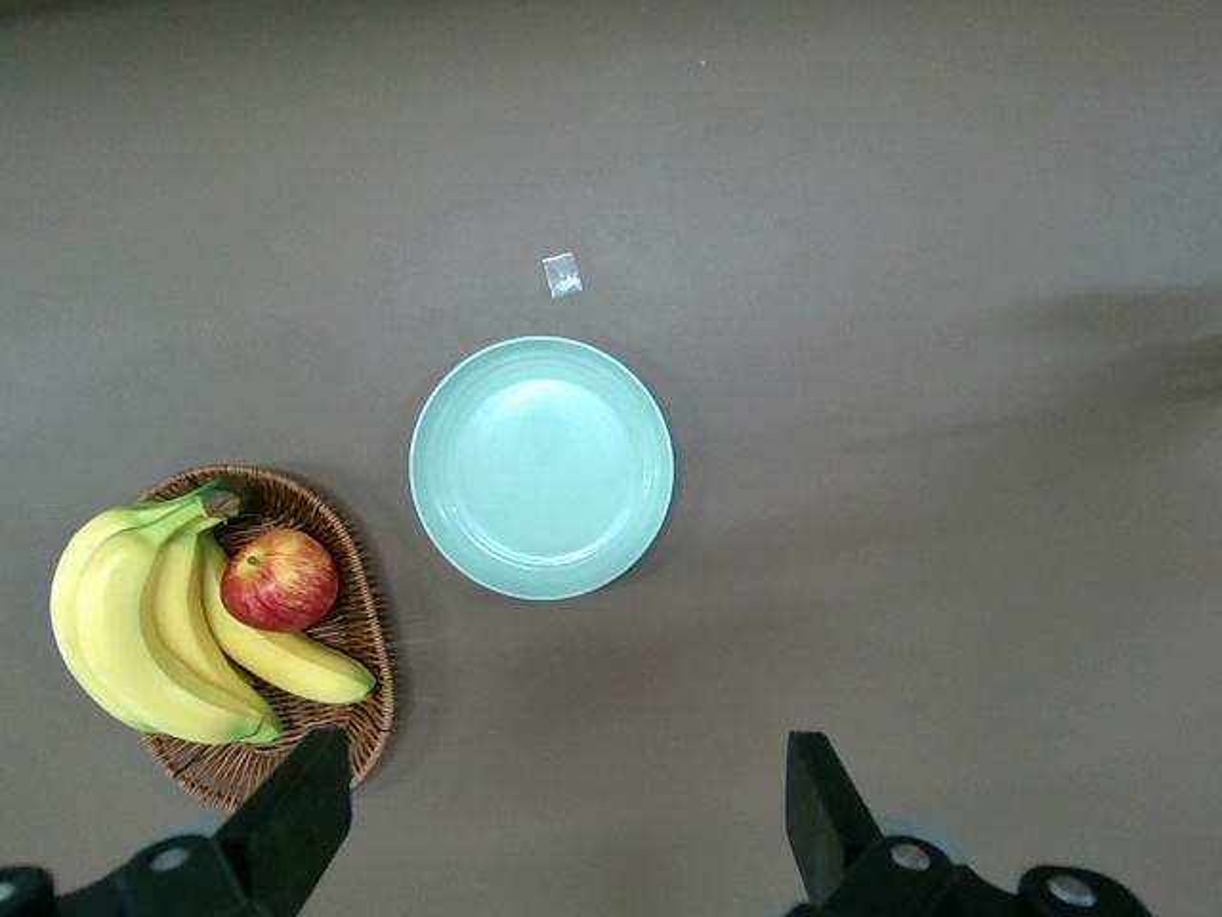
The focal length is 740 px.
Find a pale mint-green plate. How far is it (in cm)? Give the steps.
Pixel: (541, 469)
Opposite edges: (409, 469), (674, 469)
Size in pixels = 674 − 409 = 265 px
Physical size ≈ 19.8 cm
Depth = focal length × physical size ÷ size in pixels = 740 × 19.8 ÷ 265 = 55.3 cm
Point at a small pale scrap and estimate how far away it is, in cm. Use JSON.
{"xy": [564, 277], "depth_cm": 56.2}
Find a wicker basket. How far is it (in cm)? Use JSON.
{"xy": [367, 639], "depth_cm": 56.7}
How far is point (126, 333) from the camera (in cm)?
57.3
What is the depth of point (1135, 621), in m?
0.581
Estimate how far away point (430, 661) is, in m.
0.595
